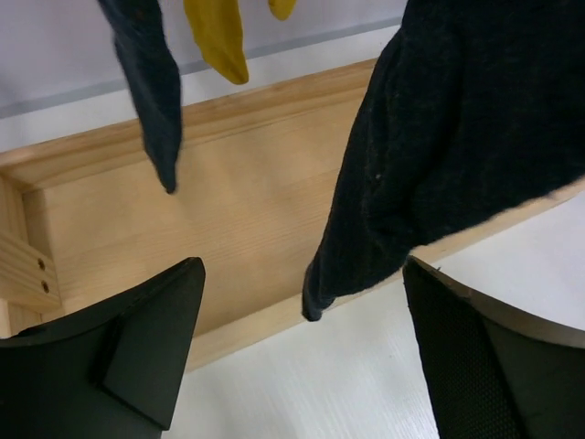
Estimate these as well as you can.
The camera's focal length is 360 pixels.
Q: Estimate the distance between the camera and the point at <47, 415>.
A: 6.5 centimetres
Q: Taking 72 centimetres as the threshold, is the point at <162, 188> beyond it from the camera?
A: no
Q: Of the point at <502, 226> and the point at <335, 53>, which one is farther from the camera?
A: the point at <335, 53>
